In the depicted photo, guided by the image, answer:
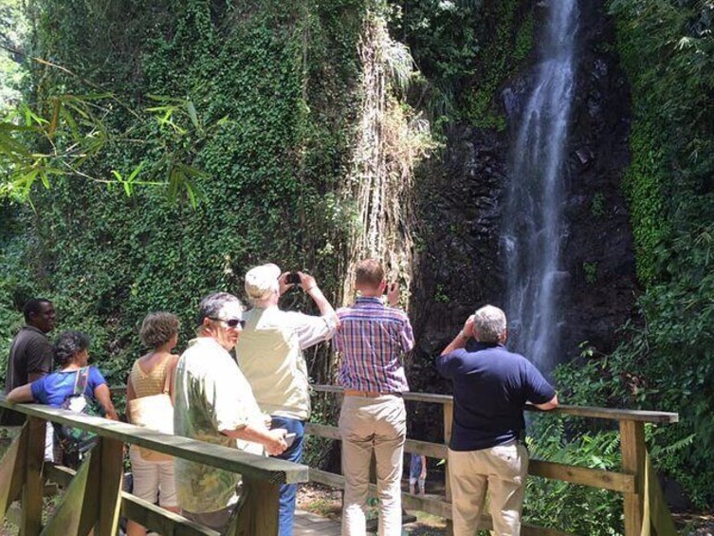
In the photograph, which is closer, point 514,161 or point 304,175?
point 304,175

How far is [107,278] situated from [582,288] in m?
7.54

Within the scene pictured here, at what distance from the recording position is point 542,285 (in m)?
10.9

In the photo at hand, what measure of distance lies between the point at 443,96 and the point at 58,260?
718 centimetres

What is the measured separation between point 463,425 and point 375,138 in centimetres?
596

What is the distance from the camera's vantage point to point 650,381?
8456mm

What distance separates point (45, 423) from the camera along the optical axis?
4057 millimetres

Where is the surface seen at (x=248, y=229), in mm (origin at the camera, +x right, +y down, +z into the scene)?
(-1494, -537, 9323)

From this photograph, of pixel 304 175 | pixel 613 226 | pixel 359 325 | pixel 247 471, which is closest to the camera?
pixel 247 471

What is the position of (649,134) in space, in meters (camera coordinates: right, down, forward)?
(4.53, -2.08, 10.53)

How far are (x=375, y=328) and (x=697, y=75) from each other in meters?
6.36

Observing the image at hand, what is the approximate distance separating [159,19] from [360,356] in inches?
364

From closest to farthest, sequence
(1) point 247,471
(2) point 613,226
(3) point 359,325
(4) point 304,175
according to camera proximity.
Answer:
(1) point 247,471, (3) point 359,325, (4) point 304,175, (2) point 613,226

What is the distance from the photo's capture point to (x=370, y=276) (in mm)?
3985

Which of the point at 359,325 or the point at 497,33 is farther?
the point at 497,33

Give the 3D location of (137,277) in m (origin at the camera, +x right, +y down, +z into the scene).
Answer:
(-3.38, 0.15, 10.38)

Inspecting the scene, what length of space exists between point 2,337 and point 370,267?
882cm

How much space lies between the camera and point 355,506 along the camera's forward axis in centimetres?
402

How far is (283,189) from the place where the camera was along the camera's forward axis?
9.16m

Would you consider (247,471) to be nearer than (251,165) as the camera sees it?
Yes

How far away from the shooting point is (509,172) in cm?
1156

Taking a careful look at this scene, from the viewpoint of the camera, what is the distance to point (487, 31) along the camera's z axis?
1203 cm

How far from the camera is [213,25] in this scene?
1050 centimetres
